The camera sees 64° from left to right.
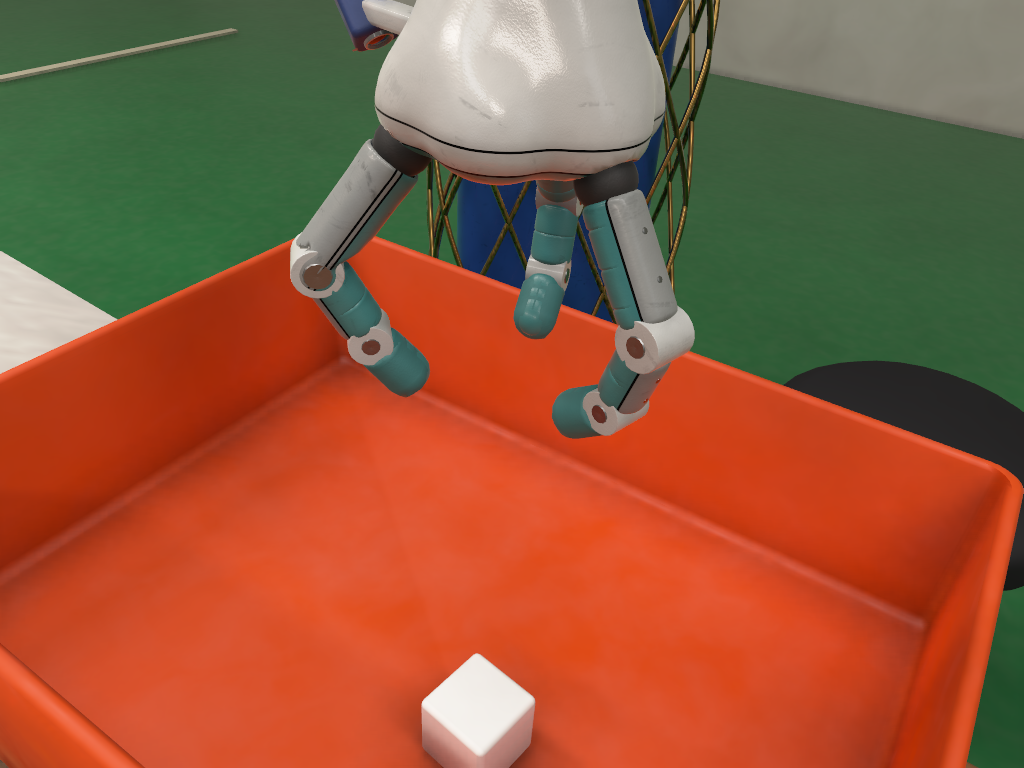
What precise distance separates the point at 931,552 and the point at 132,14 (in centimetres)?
562.2

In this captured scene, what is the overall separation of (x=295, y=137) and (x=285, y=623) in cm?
320.3

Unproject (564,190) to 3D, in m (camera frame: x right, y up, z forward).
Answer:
(0.021, 0.077, 0.326)

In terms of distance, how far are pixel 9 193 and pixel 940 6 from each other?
3.968 meters

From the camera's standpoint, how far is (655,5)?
113.1cm

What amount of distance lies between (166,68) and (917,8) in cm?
361.7

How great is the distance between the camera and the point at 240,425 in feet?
1.977

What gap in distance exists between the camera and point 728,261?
2.639m

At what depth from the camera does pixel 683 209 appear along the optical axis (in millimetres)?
1298

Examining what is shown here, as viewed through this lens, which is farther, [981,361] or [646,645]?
[981,361]

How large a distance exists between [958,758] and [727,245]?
258.0 cm

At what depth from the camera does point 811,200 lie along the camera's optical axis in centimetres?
309.4

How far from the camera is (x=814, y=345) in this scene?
88.46 inches

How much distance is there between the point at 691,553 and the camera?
0.524 metres

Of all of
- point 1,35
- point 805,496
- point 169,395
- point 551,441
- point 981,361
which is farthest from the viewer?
point 1,35

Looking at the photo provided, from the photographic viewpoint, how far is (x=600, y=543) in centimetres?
52.7

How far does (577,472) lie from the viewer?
1.909ft

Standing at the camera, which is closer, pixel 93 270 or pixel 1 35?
pixel 93 270

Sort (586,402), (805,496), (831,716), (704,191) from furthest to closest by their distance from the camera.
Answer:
(704,191) > (805,496) > (831,716) > (586,402)

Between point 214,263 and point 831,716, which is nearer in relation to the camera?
point 831,716

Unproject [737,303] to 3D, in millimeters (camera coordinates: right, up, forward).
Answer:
(664, 237, 2416)

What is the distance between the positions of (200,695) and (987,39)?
14.476 feet

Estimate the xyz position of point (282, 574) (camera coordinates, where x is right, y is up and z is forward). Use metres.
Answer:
(-0.138, -0.114, 0.493)
